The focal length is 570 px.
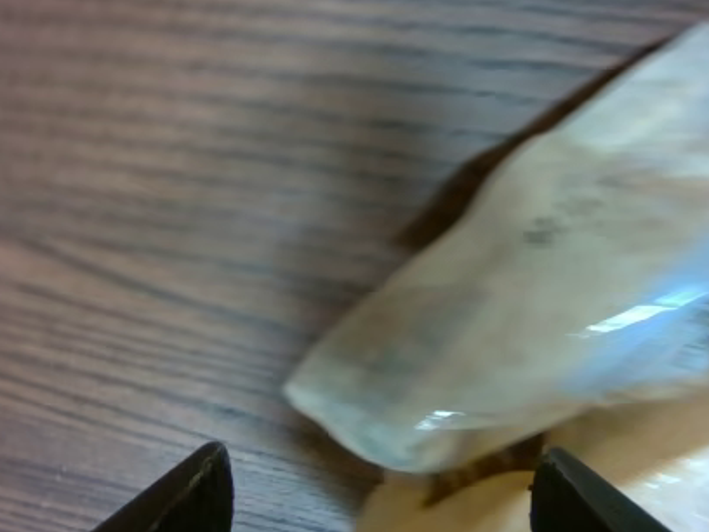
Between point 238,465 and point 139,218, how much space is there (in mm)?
81

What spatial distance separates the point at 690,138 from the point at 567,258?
1.77 inches

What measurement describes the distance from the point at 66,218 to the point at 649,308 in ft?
0.54

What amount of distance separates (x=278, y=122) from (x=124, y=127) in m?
0.04

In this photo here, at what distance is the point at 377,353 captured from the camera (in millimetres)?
162

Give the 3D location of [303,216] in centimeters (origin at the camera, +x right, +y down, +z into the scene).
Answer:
(-1.4, -1.4, 16.1)

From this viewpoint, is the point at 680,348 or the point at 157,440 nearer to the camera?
the point at 680,348

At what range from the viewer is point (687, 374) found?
0.15 meters

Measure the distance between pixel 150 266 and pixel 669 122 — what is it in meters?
0.15

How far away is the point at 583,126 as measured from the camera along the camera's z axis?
0.484 ft

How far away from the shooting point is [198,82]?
0.510ft

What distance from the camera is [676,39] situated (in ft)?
0.48

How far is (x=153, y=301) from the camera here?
169 millimetres

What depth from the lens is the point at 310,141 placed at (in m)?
0.16

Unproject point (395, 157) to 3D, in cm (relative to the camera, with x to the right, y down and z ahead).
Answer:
(1.2, -3.0, 15.6)

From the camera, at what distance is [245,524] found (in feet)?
0.60

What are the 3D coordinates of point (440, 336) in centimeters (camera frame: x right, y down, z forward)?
(2.4, 2.0, 15.7)

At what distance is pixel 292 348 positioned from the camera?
0.17 meters

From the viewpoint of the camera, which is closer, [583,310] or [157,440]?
[583,310]

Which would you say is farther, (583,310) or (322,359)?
(322,359)
